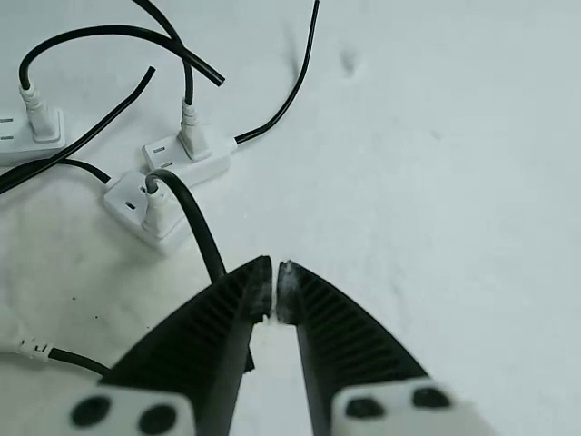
camera range to the spot at pixel (394, 75) (centimeters) ... 30.7
Euclidean the spot at pixel (434, 153)–the spot at pixel (205, 149) (centimeters) ... 15.4
the spot at pixel (316, 140) distance from lens (centimeters) ... 27.9
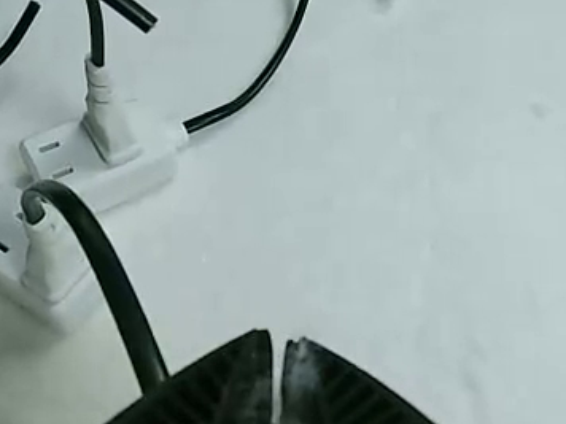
camera range to the spot at pixel (164, 123) (centimeters) ... 26.5
Euclidean the spot at pixel (164, 123)–the spot at pixel (53, 27) (centimeters) ... 7.0
the spot at pixel (86, 323) distance from lens (centimeters) ... 24.2
